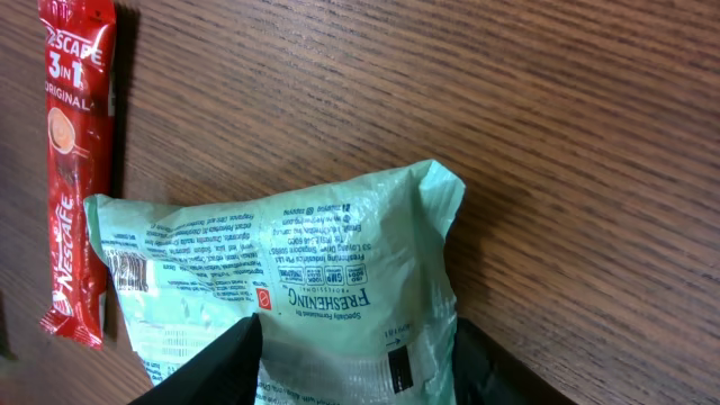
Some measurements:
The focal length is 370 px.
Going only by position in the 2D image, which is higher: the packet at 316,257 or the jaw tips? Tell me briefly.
The packet at 316,257 is higher in the 2D image.
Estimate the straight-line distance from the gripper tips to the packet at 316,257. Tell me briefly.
The distance from the fingertips to the packet at 316,257 is 28mm.
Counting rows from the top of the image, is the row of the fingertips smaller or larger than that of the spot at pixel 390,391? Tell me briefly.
The row number is smaller for the fingertips.
